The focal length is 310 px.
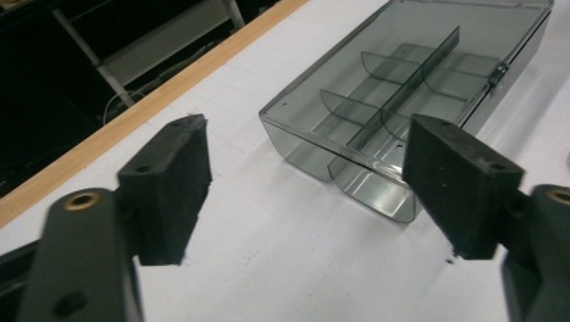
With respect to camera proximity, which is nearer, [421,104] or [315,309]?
[315,309]

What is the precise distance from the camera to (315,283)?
0.597 feet

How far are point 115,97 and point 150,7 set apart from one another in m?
0.456

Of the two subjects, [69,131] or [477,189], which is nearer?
[477,189]

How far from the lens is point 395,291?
0.167 meters

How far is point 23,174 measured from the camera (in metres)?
1.528

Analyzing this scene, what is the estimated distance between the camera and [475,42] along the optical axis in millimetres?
251

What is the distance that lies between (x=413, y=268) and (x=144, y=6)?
5.499 ft

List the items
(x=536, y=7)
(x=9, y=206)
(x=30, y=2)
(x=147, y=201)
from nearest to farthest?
(x=147, y=201)
(x=536, y=7)
(x=9, y=206)
(x=30, y=2)

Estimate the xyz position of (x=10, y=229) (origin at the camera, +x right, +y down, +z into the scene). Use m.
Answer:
(-0.260, 0.065, 0.301)

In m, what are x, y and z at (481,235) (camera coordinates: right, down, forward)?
(0.050, 0.019, 0.078)

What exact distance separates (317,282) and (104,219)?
0.141m

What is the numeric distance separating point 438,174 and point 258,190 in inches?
6.50

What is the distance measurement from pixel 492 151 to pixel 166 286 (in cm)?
20.5

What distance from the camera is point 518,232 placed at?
71mm

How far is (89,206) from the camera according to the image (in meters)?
0.071

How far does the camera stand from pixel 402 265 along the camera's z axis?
0.570 ft

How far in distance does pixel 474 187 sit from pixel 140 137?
337 millimetres

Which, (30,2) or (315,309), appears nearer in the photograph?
(315,309)

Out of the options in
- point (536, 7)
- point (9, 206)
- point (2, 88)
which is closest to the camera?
point (536, 7)

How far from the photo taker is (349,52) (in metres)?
0.260

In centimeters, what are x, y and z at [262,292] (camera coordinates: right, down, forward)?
(-1.3, 7.9, 18.8)

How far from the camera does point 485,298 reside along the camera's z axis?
151 millimetres
